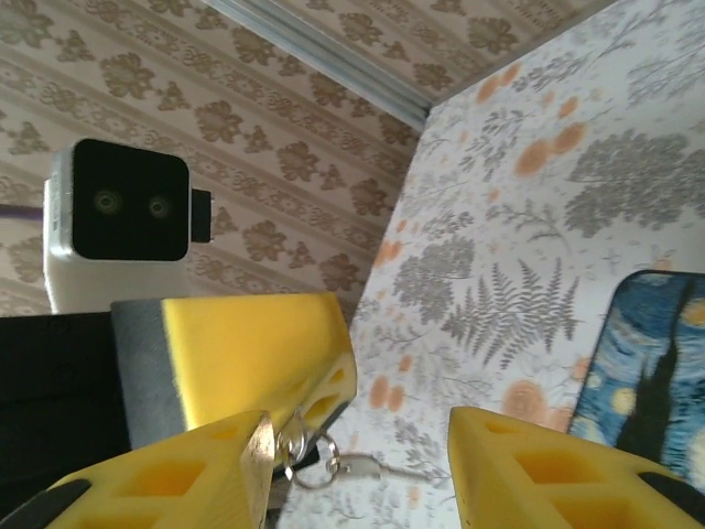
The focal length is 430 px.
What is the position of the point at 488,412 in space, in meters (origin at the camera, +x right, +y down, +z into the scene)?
(0.027, 0.030, 0.086)

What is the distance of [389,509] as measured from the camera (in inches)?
16.09

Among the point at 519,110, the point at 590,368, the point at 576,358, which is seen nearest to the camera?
the point at 590,368

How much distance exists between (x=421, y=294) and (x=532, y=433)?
43.6 centimetres

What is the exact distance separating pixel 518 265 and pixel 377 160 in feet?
1.42

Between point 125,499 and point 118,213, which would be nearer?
point 125,499

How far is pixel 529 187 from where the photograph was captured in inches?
16.12

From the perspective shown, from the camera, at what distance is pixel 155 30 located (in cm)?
62.5

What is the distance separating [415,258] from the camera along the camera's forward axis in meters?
0.56

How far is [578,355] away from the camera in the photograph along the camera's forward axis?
0.30 metres

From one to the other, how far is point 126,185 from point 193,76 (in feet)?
1.91

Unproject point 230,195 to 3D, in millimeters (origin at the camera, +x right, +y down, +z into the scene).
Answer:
(-195, -107, 671)

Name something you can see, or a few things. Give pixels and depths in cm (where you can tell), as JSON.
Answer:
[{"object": "tiny silvery padlock", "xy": [289, 442], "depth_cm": 11.3}, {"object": "wire ring", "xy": [321, 473]}, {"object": "small key", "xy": [369, 471]}]

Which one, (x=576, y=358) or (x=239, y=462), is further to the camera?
(x=576, y=358)

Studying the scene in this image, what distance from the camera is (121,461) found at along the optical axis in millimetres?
69

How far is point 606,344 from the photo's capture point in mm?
200

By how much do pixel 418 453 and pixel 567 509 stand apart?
376 mm

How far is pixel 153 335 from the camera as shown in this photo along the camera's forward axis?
10.3 centimetres
